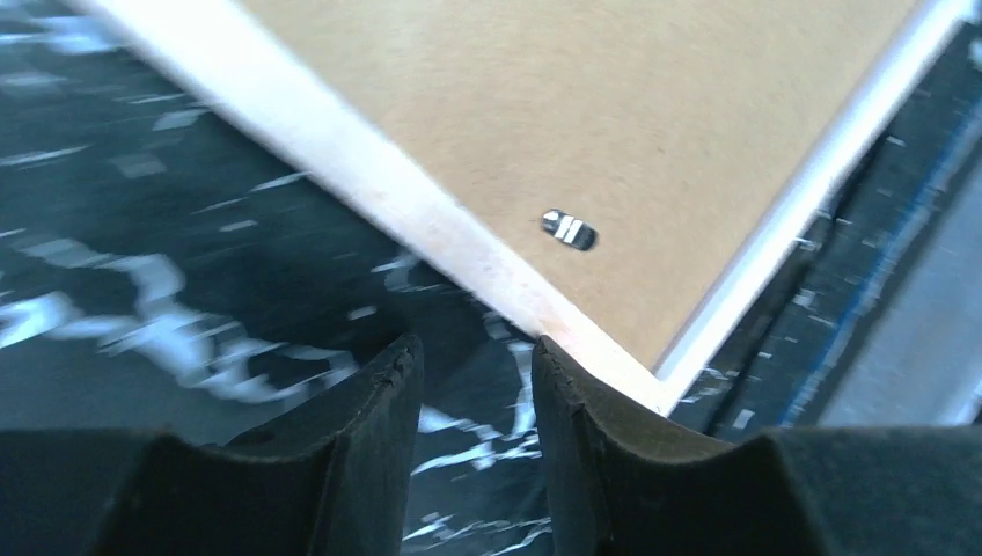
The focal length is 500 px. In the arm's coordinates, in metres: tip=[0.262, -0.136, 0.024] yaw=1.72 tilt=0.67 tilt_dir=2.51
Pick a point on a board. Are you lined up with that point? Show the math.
Board: pixel (673, 118)
Going straight down, the gripper lands at: (458, 327)
Gap right in the image ~ 0.078 m
Gap up in the image ~ 0.059 m
Image right, in the arm's axes = (cos(yaw), sin(yaw)) = (cos(1.72), sin(1.72)) = (-0.149, 0.989)
Image up, in the arm's axes = (-sin(yaw), cos(yaw)) = (-0.989, -0.149)
Move = gap right * image right + gap up * image up = 0.078 * (-0.149, 0.989) + 0.059 * (-0.989, -0.149) = (-0.070, 0.068) m
New position = tip + move = (0.262, -0.136) + (-0.070, 0.068) = (0.192, -0.068) m
Length of the move = sqrt((-0.070)**2 + 0.068**2) = 0.098 m
Lined up (within 0.02 m)? 0.098 >= 0.02, so no
